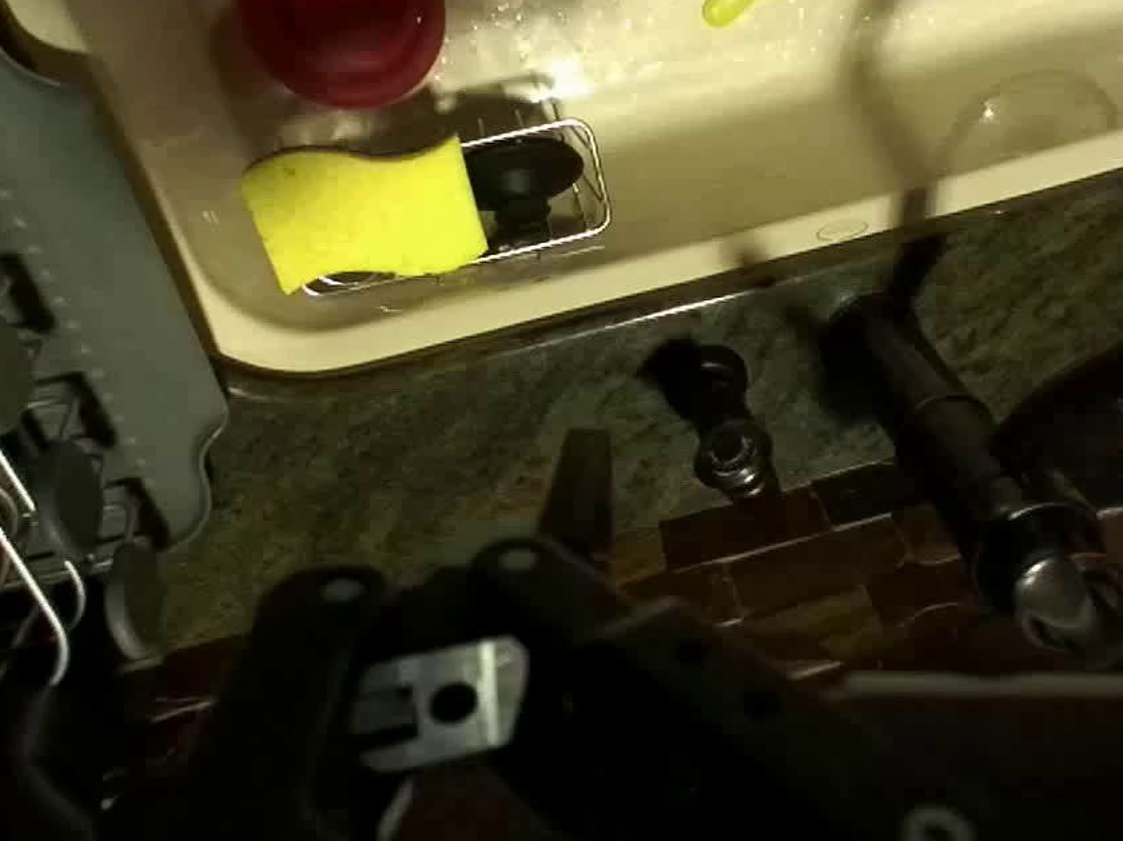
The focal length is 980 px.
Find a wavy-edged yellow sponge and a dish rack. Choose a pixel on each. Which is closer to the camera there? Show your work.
Wavy-edged yellow sponge: pixel (355, 211), depth: about 53.0 cm
Dish rack: pixel (576, 224), depth: about 59.4 cm
Depths: 53.0 < 59.4
Closer to the camera: wavy-edged yellow sponge
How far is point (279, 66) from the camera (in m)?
0.602
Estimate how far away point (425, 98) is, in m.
0.665
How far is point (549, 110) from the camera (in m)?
0.684
